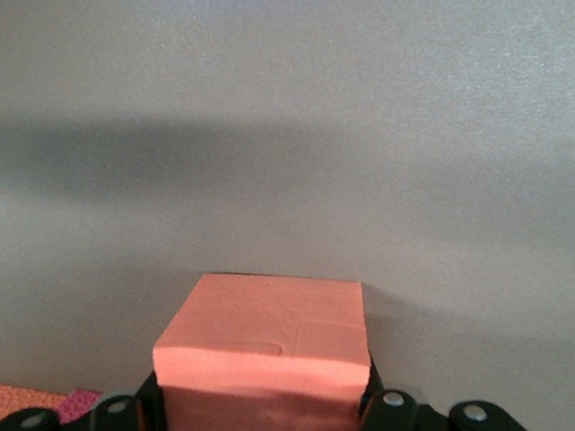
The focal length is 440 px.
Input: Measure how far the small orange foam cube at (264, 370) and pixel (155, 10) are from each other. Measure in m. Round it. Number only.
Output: 0.13
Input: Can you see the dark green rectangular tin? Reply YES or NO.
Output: NO
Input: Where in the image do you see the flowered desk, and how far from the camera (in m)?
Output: Not in the image
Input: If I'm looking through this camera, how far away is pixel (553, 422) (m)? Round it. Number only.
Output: 0.17
